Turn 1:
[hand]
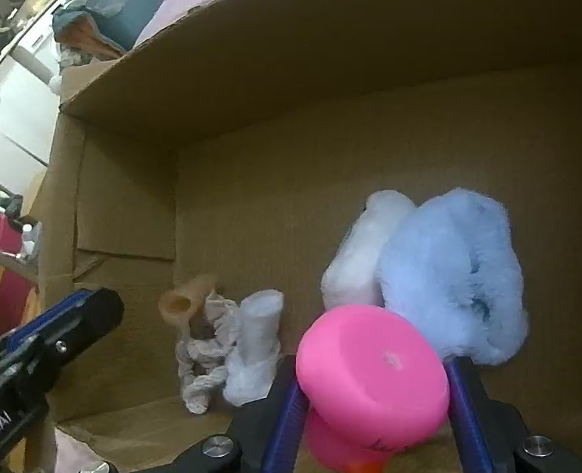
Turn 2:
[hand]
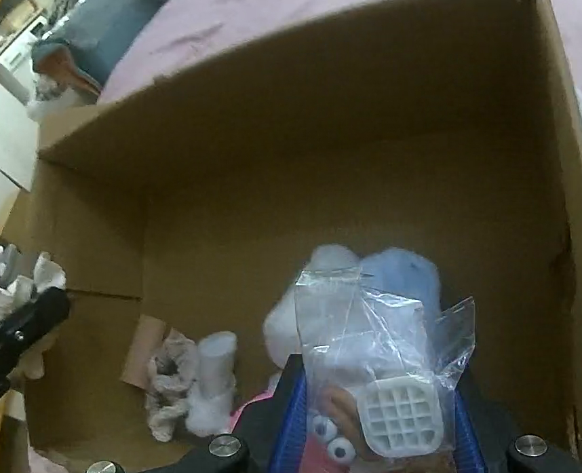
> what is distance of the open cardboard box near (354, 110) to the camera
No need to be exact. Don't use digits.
Eight inches.
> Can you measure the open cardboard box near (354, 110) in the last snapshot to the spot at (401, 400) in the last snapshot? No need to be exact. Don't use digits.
Six inches.
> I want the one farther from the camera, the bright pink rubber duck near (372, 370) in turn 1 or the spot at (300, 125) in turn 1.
The spot at (300, 125) in turn 1.
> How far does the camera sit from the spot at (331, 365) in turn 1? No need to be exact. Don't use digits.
Four inches.
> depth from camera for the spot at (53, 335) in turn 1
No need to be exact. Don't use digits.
Six inches.
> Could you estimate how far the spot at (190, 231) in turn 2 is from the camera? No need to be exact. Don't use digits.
Eleven inches.
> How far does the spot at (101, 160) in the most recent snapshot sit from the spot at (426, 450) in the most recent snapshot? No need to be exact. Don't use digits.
Nine inches.
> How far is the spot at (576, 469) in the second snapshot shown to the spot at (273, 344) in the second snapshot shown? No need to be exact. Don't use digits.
Five inches.
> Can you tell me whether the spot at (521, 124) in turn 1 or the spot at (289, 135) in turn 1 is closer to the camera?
The spot at (521, 124) in turn 1.
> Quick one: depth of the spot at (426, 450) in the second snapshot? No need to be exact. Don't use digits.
Four inches.
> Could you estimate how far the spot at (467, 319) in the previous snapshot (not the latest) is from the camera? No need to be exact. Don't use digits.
Five inches.
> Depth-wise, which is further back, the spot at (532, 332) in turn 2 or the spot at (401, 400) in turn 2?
The spot at (532, 332) in turn 2.
